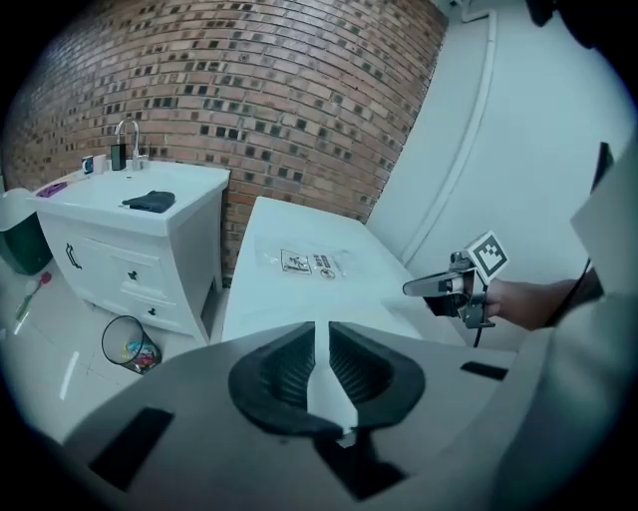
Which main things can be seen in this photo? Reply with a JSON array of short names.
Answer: ["brick wall", "sink cabinet", "faucet", "dark cloth", "waste bin", "white table", "clear plastic bag", "hand-held gripper", "square black-and-white marker", "arm"]
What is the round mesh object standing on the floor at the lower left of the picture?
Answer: It is a black mesh waste bin.
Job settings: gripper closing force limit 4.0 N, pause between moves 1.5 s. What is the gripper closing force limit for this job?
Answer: The gripper closing force limit is 4.0 N.
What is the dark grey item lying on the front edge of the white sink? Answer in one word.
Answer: Cloth
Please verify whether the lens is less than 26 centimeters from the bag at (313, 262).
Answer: no
